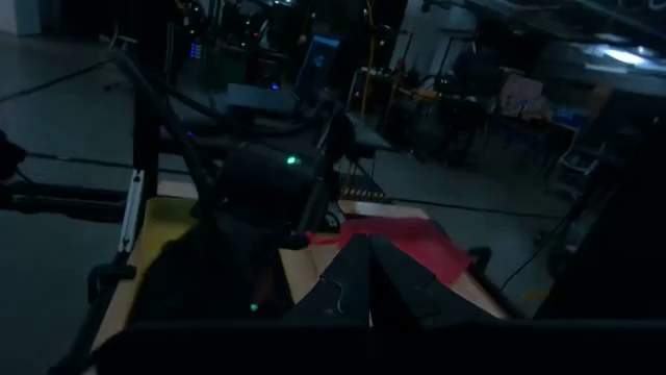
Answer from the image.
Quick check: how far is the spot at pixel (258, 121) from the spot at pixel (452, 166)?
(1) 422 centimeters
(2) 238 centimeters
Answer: 1
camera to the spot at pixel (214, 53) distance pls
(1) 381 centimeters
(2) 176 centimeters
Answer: 1
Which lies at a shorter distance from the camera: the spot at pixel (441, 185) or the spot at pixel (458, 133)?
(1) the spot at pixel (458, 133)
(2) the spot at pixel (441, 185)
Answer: 2
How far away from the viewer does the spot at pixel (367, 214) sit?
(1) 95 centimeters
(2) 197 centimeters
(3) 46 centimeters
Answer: 1
